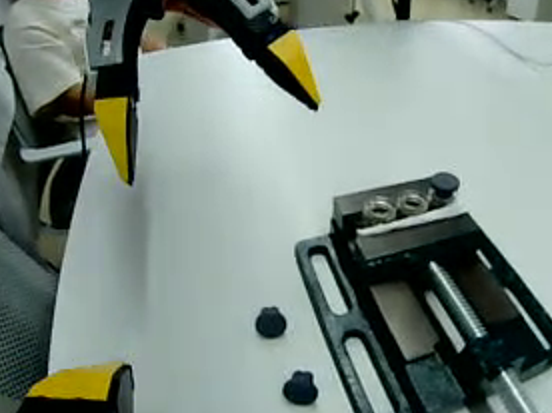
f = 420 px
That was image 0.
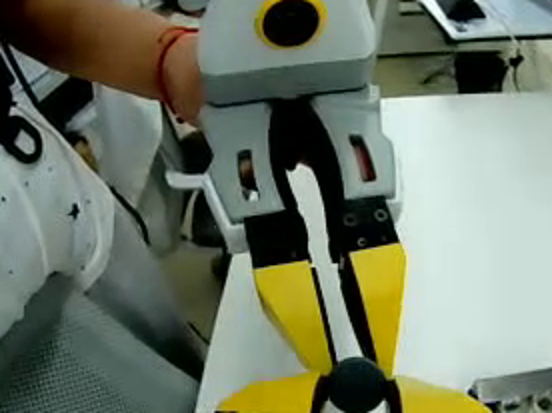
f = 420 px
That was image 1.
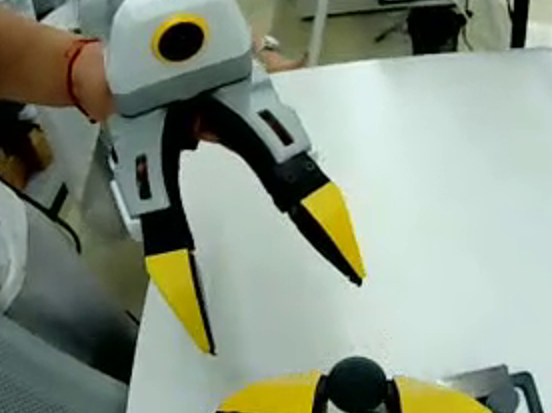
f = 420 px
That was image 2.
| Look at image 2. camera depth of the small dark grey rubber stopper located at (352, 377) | 12.0 centimeters |
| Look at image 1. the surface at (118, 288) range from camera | 33.2 centimeters |
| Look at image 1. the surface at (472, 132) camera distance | 53.6 centimeters |
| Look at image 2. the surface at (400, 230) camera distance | 38.3 centimeters |
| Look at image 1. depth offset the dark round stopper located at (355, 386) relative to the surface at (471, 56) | -171.3 centimeters |
